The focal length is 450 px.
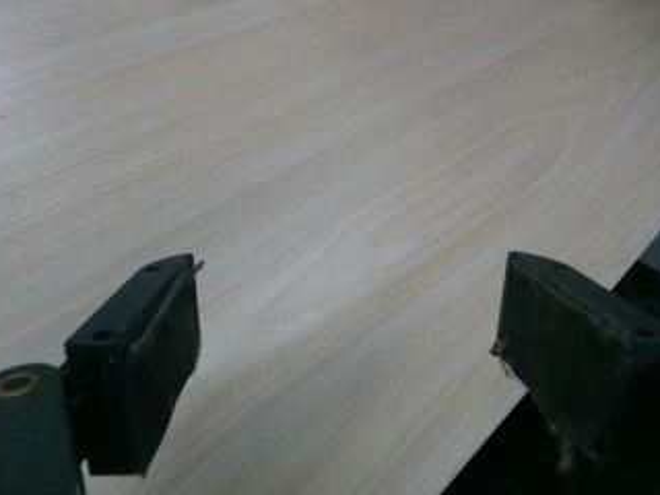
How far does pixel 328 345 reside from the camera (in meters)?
0.13

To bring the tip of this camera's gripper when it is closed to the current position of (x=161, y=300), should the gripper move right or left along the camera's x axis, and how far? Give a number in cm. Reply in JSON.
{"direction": "left", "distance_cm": 3.5}

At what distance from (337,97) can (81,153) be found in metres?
0.10

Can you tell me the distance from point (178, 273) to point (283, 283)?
0.187 ft

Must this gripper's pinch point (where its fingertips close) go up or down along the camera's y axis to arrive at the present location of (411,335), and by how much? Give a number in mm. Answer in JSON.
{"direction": "down", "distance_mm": 21}

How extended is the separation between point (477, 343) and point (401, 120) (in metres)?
0.10

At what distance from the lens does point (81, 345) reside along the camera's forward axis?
0.06 m

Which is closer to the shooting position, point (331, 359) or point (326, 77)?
point (331, 359)

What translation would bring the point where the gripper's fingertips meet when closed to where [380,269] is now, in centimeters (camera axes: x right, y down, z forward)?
(1.0, 0.1, 3.7)

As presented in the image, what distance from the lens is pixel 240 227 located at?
146mm

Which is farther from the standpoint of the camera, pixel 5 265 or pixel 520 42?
pixel 520 42

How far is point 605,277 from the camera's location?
0.556 ft

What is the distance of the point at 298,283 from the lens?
14.0cm

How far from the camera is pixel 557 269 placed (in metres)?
0.09

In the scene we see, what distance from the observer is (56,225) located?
0.13 metres

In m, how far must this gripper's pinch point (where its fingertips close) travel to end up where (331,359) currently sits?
0.03

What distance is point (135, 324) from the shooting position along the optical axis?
0.07m

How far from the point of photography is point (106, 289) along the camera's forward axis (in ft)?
0.41

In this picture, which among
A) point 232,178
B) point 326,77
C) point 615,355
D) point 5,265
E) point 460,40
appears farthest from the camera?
point 460,40

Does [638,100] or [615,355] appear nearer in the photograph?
[615,355]

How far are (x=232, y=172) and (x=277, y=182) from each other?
0.02m

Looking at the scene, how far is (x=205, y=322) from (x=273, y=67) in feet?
0.41

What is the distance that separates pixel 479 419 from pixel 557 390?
0.05 m

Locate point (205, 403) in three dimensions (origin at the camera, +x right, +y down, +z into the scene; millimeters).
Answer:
(-32, 40, 114)

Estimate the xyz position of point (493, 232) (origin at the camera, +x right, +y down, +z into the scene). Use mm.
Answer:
(61, -6, 170)

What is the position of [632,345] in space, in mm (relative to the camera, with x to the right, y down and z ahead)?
(43, 14, 65)

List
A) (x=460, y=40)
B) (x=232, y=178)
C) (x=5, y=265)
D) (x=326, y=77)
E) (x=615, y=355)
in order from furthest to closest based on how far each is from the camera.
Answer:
(x=460, y=40), (x=326, y=77), (x=232, y=178), (x=5, y=265), (x=615, y=355)
